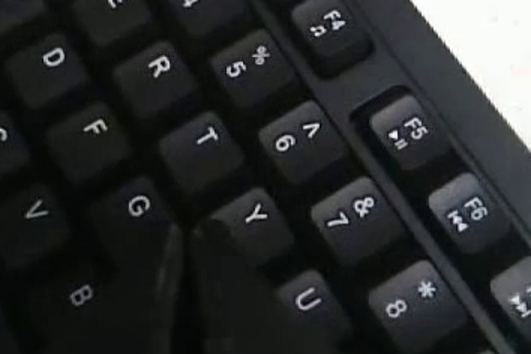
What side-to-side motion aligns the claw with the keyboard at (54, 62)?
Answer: Left 2.7 centimeters
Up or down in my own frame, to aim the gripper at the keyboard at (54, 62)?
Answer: Up
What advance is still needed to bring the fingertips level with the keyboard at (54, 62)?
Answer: 5.4 centimeters
